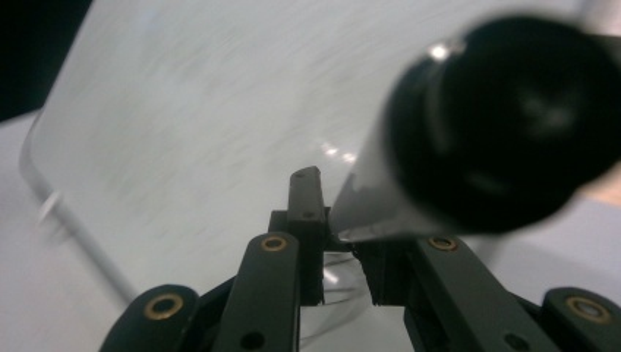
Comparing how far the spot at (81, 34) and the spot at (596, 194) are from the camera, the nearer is the spot at (596, 194).
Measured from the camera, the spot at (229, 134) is 17.3 centimetres away.
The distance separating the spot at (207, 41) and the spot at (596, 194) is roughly 31.1 centimetres.
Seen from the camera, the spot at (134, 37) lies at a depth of 25.4 centimetres.
